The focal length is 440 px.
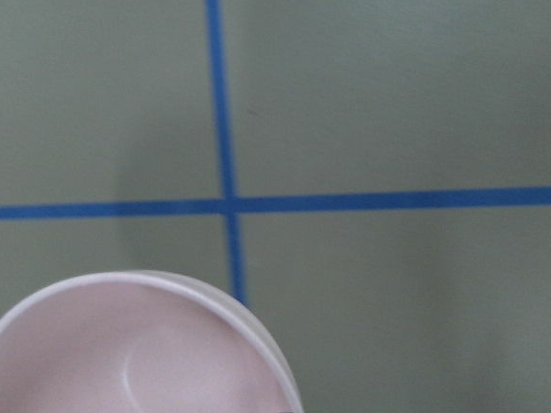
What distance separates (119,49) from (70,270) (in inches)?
6.41

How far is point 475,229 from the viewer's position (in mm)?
263

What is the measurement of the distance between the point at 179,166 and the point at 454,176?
0.573 ft

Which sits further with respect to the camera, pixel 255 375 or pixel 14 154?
pixel 14 154

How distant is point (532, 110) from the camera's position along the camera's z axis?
251 millimetres

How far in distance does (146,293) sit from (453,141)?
191mm

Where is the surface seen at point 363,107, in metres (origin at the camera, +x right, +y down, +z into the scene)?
(0.054, -0.061, 0.270)

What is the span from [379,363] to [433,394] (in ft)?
0.118

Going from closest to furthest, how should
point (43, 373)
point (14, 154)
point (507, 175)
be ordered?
point (43, 373), point (507, 175), point (14, 154)

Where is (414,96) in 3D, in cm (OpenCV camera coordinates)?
(8.3, -6.5, 26.3)

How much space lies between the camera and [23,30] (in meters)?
0.308

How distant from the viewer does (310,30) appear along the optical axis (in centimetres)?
27.2

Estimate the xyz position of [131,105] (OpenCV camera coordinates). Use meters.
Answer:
(-0.099, -0.070, 0.299)

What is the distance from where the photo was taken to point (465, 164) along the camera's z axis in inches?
10.27

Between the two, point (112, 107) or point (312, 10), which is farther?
point (112, 107)

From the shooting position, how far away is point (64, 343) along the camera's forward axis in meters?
0.186

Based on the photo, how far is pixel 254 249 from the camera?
0.290 metres

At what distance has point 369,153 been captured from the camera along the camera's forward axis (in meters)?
0.271

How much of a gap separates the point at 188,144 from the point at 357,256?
13.3cm

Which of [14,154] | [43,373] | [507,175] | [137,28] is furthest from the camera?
[14,154]

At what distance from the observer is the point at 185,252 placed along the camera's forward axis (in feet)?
0.986

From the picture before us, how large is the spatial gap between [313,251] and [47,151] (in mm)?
205

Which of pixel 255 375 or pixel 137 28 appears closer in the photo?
pixel 255 375
